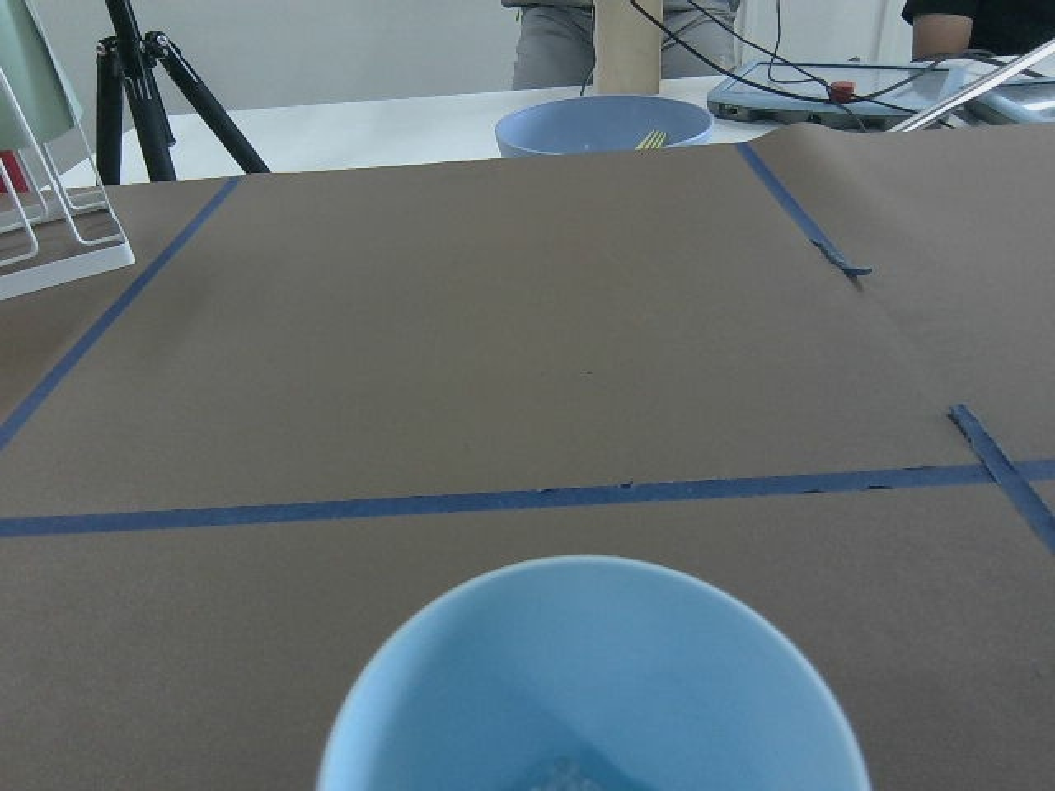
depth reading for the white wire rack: 20.3 inches
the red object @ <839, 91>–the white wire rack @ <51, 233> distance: 33.5 inches
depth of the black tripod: 27.4 inches
